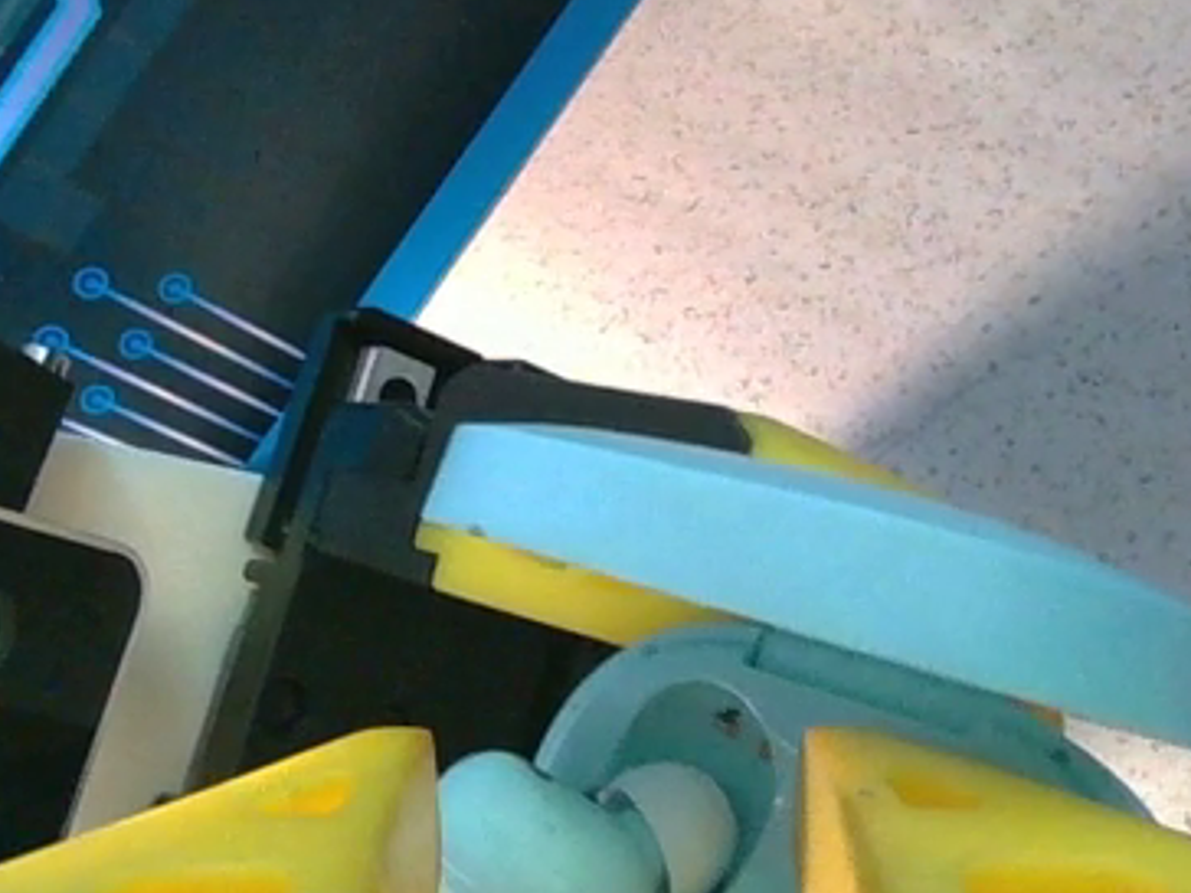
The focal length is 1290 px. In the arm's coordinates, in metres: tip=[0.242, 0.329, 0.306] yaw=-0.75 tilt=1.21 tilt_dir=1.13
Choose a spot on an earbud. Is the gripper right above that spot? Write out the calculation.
Earbud: at (561, 878)
Going straight down, the gripper lands at: (635, 803)
Offset right in the image ≈ -0.004 m
Offset up in the image ≈ -0.006 m
Image right, in the arm's axes = (cos(yaw), sin(yaw)) = (cos(-0.75), sin(-0.75)) = (0.732, -0.682)
Image up, in the arm's axes = (-sin(yaw), cos(yaw)) = (0.682, 0.732)
Move = offset right × image right + offset up × image up = -0.004 × (0.732, -0.682) + (-0.006) × (0.682, 0.732) = (-0.007, -0.002) m
New position = tip + move = (0.242, 0.329) + (-0.007, -0.002) = (0.235, 0.327) m
Length of the move = √((-0.007)² + (-0.002)²) = 0.007 m
Lined up (within 0.02 m)? 0.007 < 0.02, so yes
